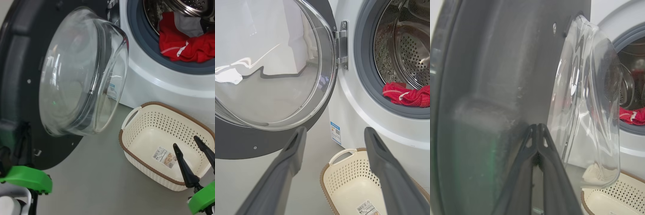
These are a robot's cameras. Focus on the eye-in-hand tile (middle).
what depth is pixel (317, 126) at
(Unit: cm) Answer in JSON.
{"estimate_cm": 83.2}
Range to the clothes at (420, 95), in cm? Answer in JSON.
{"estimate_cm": 36.0}
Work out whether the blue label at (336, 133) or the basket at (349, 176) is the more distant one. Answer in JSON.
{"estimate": "blue label"}
